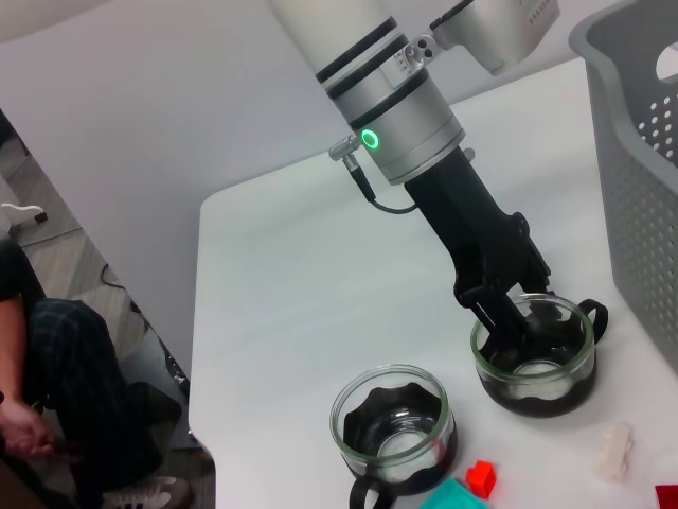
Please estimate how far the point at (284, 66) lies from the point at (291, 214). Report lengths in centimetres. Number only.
17.2
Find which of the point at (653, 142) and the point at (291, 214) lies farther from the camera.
point at (291, 214)
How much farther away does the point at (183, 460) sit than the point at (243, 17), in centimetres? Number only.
72.7
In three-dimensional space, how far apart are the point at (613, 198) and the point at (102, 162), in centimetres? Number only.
59.1
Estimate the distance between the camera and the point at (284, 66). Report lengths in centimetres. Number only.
73.7
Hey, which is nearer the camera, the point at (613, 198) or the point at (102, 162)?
point at (613, 198)
